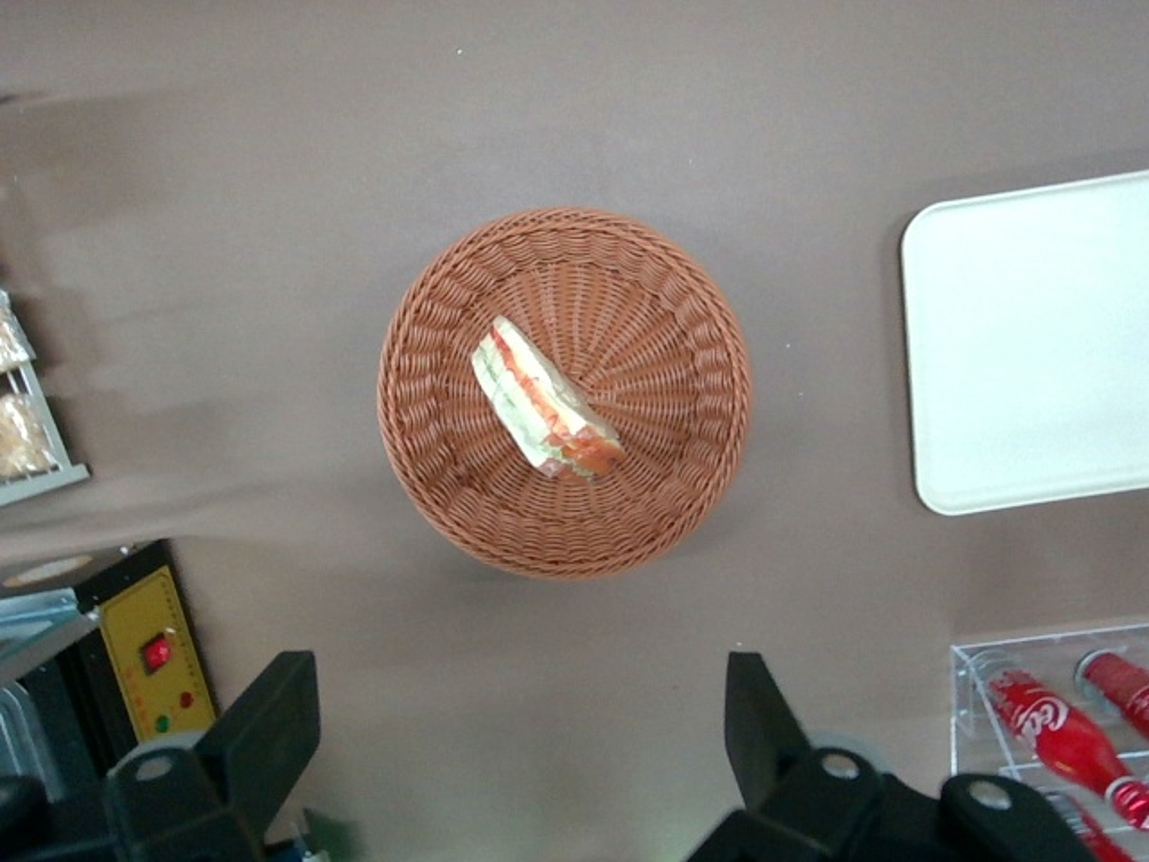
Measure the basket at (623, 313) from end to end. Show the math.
Real size ≈ 29.1 cm
Endpoints: (377, 394), (749, 394)
Size in the image = 749 − 377 = 372 px
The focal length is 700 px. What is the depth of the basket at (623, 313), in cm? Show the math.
Distance from the camera = focal length × real size / size in the image = 700 × 29.1 / 372 = 54.8 cm
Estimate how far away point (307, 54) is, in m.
0.56
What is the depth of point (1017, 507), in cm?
61.8
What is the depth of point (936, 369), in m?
0.59
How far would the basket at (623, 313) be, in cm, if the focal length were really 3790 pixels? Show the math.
Distance from the camera = focal length × real size / size in the image = 3790 × 29.1 / 372 = 296.5 cm
